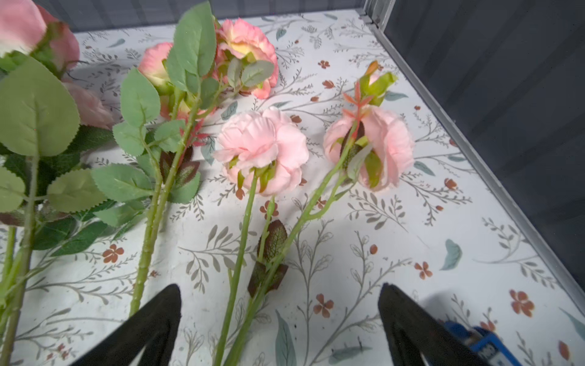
<question>Is the gripper going to be short of the green stem near (234, 281) even after moving 6 cm in the direction it points?</question>
<answer>no</answer>
<question>How far ahead of your fingertips is the pink flower stem near (236, 349), counting only the way the gripper faces? No need to be exact.</question>
<answer>1 cm</answer>
<question>How far should the hand move laterally to line up with the pink flower stem near (236, 349)? No need to be exact.</question>
<answer>left: 3 cm</answer>
<question>Please tell me if, in the camera image, the end effector must shift up or down to be aimed at the pink flower stem near (236, 349).</question>
<answer>down</answer>
